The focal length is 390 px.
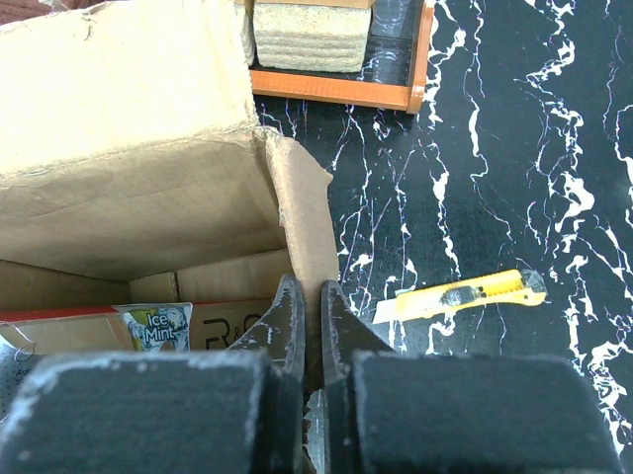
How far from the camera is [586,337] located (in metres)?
0.327

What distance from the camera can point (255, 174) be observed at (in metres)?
0.169

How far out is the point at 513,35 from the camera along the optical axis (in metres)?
0.390

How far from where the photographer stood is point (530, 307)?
1.096 ft

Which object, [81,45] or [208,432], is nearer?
[208,432]

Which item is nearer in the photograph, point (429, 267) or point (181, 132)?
point (181, 132)

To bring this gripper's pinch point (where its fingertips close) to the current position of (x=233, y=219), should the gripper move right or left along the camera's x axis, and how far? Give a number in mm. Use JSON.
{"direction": "left", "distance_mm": 49}

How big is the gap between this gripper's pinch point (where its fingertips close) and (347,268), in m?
0.199

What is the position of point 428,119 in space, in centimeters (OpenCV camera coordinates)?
(10.5, -11.8, 37.4)

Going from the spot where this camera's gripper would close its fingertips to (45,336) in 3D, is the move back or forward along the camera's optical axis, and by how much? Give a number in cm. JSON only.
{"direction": "forward", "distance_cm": 2.9}

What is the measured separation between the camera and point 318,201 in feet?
0.537

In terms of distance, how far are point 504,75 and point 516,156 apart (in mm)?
87

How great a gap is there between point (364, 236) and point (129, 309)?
0.675 feet

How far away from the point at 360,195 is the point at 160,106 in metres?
0.243

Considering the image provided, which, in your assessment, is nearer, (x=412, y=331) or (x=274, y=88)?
(x=412, y=331)

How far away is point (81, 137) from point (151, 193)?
0.039m

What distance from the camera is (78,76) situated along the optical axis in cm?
13.4

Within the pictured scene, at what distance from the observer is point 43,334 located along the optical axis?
0.581ft

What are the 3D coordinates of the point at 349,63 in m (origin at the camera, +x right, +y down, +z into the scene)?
(0.027, -0.162, 0.351)

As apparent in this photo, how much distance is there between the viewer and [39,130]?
13.5 cm

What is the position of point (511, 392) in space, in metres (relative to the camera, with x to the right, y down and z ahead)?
(0.016, 0.013, 0.032)

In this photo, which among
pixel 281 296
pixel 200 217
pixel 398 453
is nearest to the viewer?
pixel 398 453

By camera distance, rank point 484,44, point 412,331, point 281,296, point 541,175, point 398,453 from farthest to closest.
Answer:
point 484,44
point 541,175
point 412,331
point 281,296
point 398,453

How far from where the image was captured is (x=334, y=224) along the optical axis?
13.99 inches

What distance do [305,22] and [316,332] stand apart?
11.34 inches

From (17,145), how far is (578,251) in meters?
0.398

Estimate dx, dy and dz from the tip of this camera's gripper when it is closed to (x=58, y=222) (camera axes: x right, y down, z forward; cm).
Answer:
(-12.1, -2.8, 3.1)
